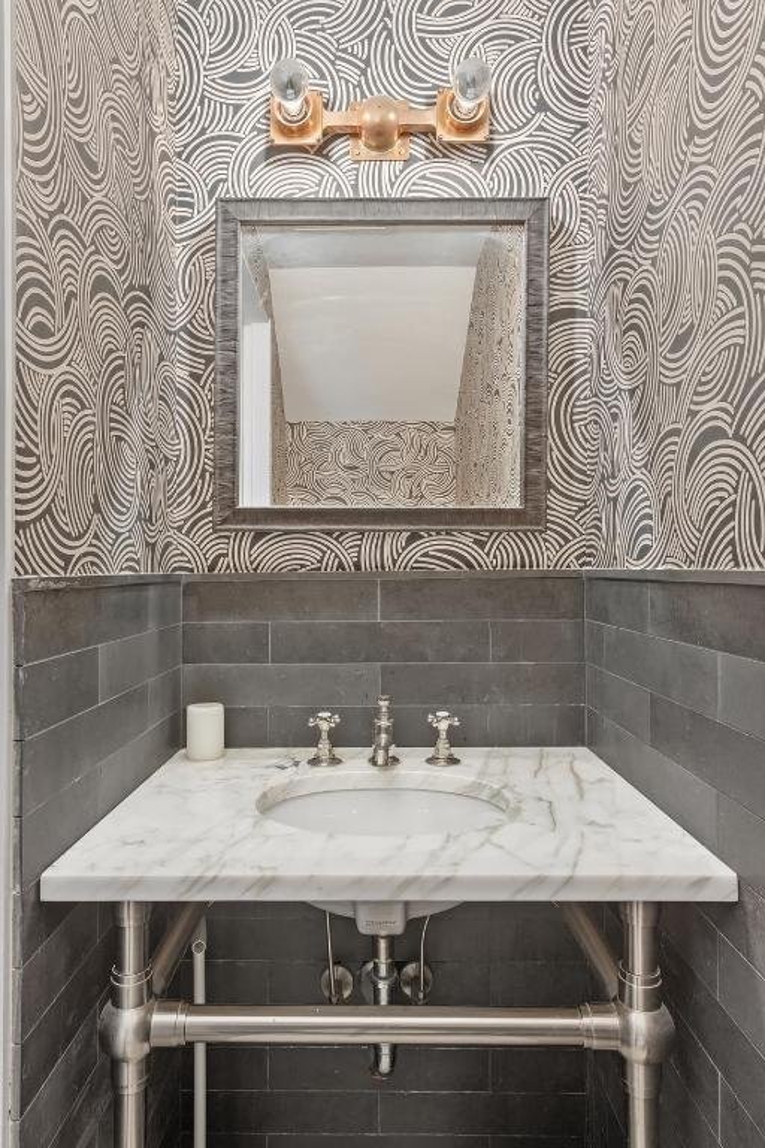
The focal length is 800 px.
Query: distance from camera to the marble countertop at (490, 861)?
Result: The depth is 90.9 centimeters.
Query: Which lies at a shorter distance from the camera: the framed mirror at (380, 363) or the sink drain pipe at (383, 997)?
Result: The sink drain pipe is closest.
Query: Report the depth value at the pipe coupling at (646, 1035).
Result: About 89.8 centimeters.
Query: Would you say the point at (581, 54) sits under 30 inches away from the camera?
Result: no
